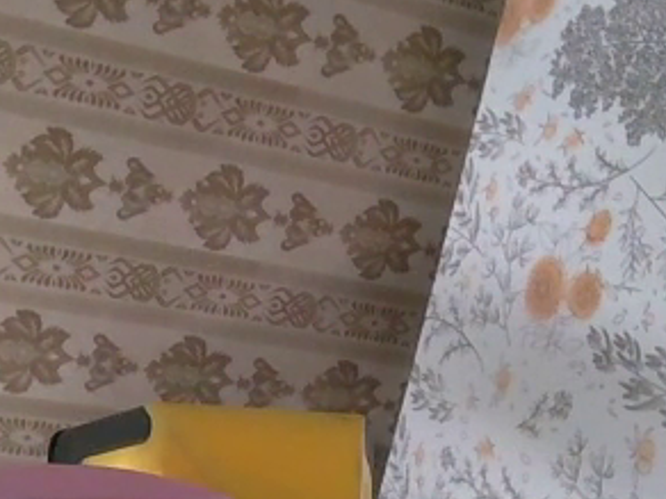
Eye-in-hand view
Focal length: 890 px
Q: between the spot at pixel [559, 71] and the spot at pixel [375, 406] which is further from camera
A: the spot at pixel [375, 406]
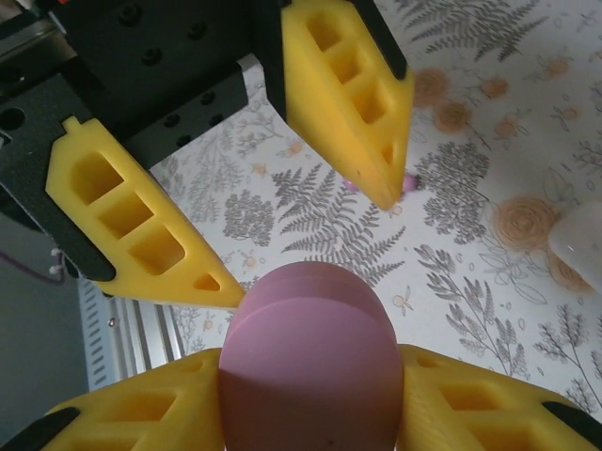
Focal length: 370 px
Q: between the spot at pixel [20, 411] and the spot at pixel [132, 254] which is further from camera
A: the spot at pixel [20, 411]
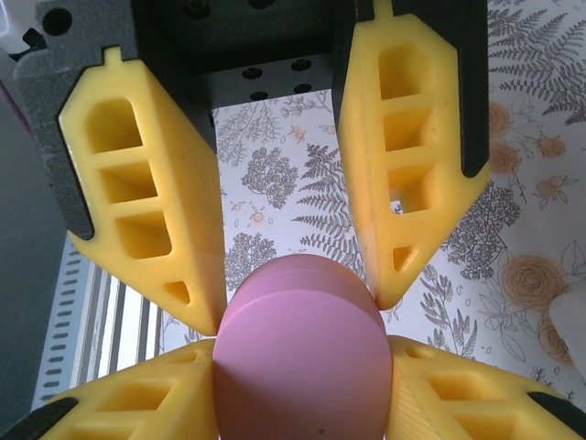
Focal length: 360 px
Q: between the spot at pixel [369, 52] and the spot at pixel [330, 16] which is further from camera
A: the spot at pixel [330, 16]
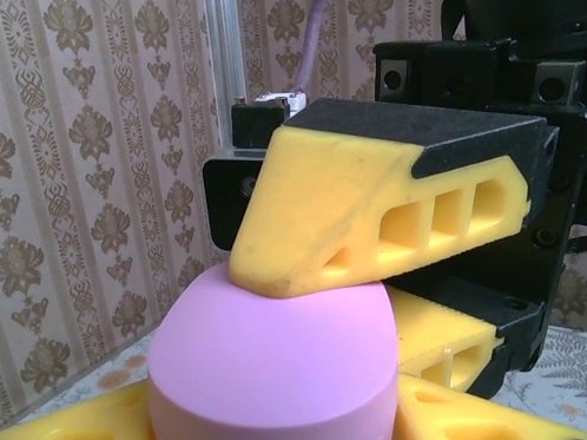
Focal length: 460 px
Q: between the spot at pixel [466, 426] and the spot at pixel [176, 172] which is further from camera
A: the spot at pixel [176, 172]
